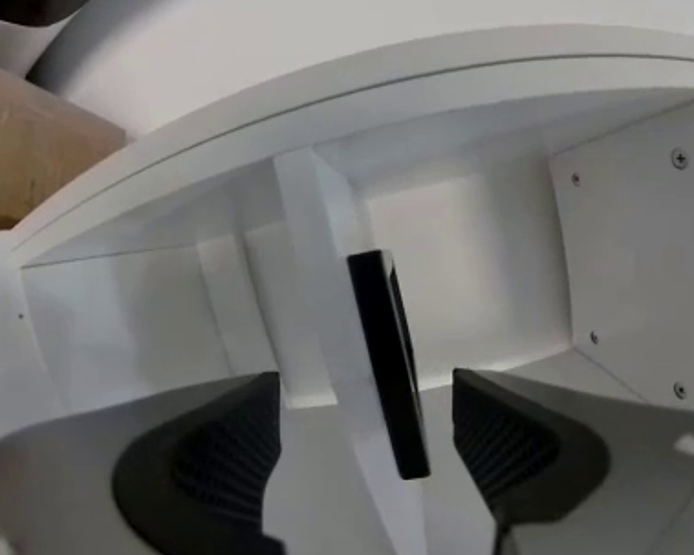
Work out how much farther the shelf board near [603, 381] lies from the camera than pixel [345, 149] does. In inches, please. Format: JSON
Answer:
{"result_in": 5}
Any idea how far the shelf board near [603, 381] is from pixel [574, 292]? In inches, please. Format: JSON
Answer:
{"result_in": 4}
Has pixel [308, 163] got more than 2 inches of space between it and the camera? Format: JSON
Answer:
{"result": true}
